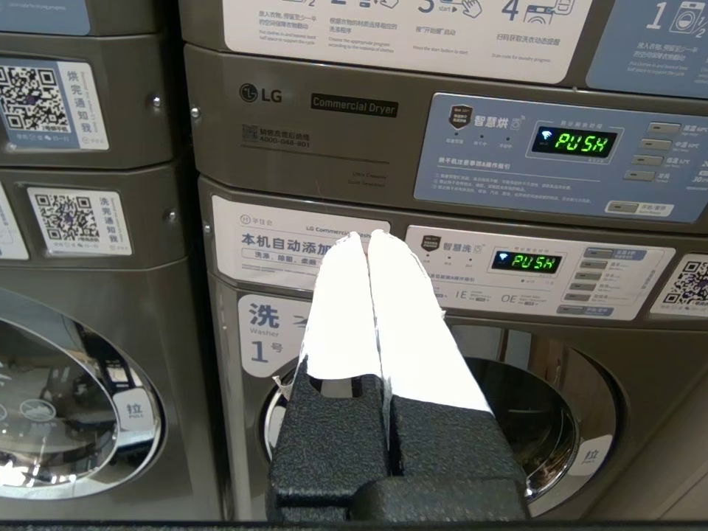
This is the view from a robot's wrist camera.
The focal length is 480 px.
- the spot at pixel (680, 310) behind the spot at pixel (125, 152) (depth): 84 mm
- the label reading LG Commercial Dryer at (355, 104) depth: 421 mm
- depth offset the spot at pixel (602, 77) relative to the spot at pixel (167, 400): -332 mm
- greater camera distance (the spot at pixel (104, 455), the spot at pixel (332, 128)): the spot at pixel (104, 455)
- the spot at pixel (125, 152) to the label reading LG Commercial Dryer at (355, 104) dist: 247 mm
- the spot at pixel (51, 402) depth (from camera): 721 mm
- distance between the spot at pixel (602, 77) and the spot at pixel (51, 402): 835 mm
